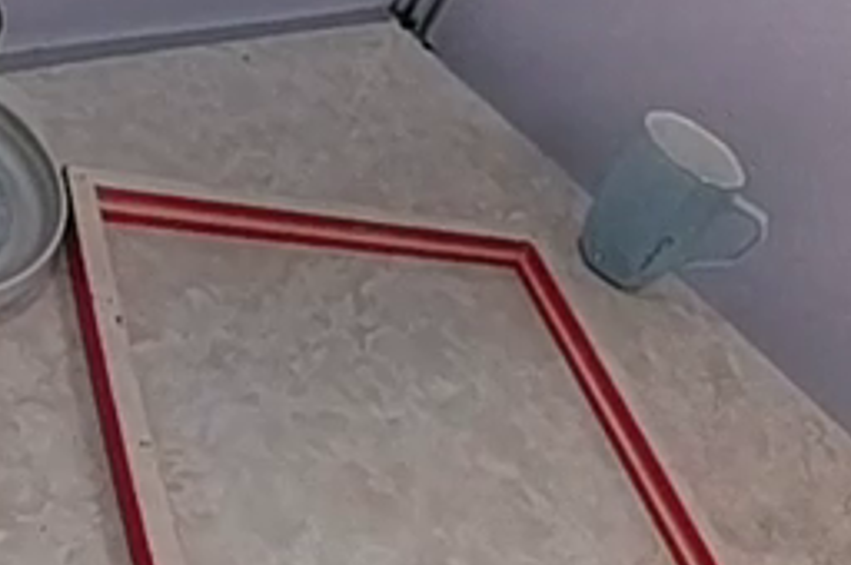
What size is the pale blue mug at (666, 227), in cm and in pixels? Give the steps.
True size ~ 12.3 cm
Edge pixels: (623, 286), (726, 148)
Size in pixels = sqrt((726 - 623)**2 + (286 - 148)**2) = 172 px
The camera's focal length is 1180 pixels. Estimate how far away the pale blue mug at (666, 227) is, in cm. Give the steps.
Depth = focal length * true size / size in pixels = 1180 * 12.3 / 172 = 84.4 cm
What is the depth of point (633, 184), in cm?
79.7
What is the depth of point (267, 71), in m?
0.852
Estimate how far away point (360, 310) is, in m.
0.684
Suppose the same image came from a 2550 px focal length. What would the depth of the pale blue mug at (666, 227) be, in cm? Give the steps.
Depth = focal length * true size / size in pixels = 2550 * 12.3 / 172 = 182.4 cm
